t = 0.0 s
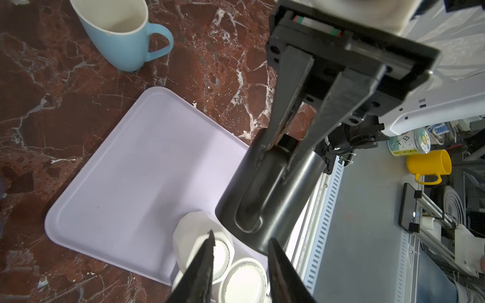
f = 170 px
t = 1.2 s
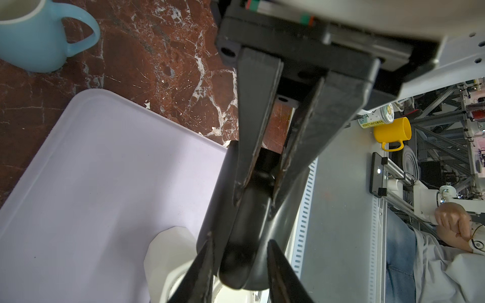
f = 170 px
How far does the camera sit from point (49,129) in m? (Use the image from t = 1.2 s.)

Around 0.227m

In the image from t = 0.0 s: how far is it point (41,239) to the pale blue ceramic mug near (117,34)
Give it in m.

Around 0.279m

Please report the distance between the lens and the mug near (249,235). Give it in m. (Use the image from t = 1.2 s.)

Around 0.091m

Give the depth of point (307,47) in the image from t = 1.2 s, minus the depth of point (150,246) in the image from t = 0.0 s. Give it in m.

-0.207m

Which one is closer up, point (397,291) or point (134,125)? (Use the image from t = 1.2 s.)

Point (134,125)

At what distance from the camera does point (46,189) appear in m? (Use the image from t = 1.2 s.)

Around 0.217m

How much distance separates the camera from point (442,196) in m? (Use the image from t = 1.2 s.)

Around 0.724m

